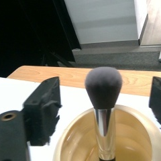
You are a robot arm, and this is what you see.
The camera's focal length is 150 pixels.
sensor-to-cup at column 154, row 137 distance (mm): 113
the point at column 73, row 114 distance from lens (mm): 292
depth to the point at column 39, row 141 (mm): 75
the cup at column 154, row 137–the point at column 28, row 61 distance (mm): 1397
the point at column 28, row 61 depth from viewpoint (mm): 1384
the point at column 60, row 22 depth from viewpoint (mm): 1331
